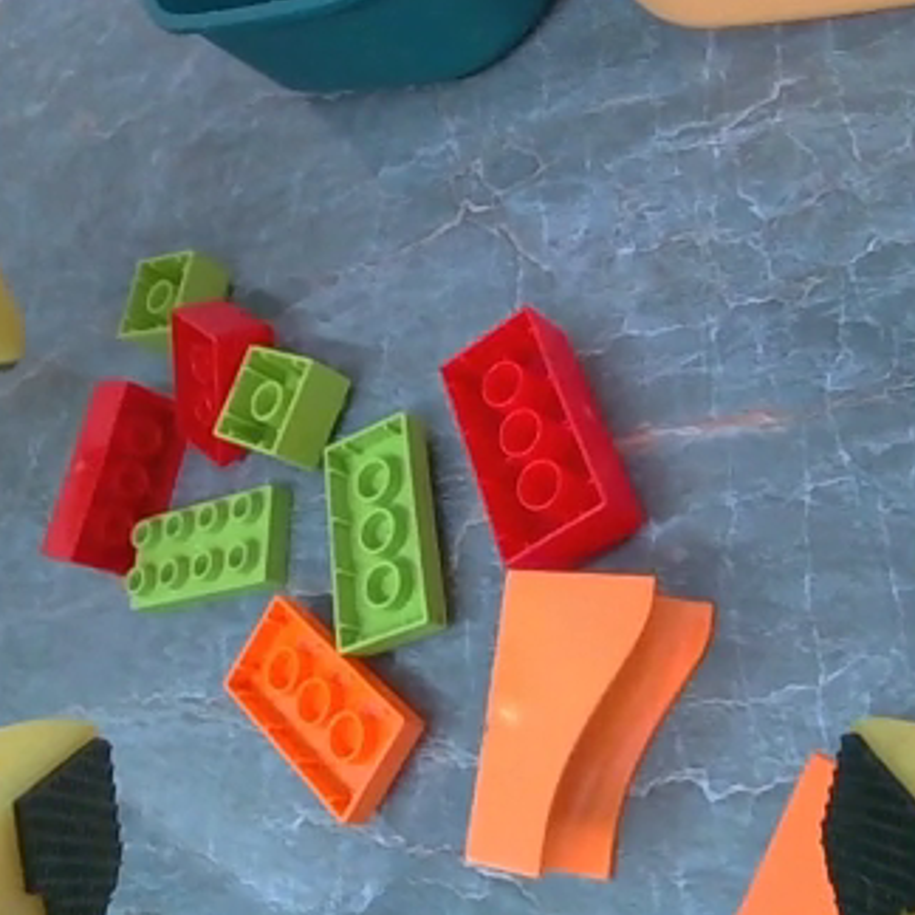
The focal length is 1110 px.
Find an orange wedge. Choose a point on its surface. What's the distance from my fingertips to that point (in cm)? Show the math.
Where the fingertips would meet: pixel (470, 770), depth: about 9.3 cm
Orange wedge: pixel (574, 718), depth: about 23.3 cm
Forward = object depth - fingertip depth = 23.3 - 9.3 = 14.0 cm
Right of the fingertips: about 2.3 cm
Down from the fingertips: about 4.2 cm
Total distance = sqrt(forward^2 + right^2 + down^2) = sqrt(14.0^2 + 2.3^2 + 4.2^2) = 14.8 cm
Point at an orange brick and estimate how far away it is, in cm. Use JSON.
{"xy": [323, 704], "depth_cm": 30.5}
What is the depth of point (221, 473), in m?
0.380
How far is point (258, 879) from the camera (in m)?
0.306
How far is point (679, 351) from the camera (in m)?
0.289
